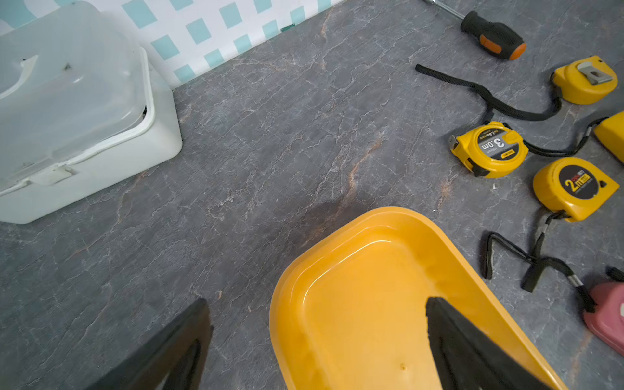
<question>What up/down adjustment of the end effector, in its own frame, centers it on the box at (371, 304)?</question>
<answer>It's 113 millimetres down in the gripper's frame.</answer>
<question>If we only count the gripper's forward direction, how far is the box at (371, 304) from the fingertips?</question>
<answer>Still 88 millimetres.</answer>
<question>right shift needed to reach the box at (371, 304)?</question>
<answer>Yep.</answer>
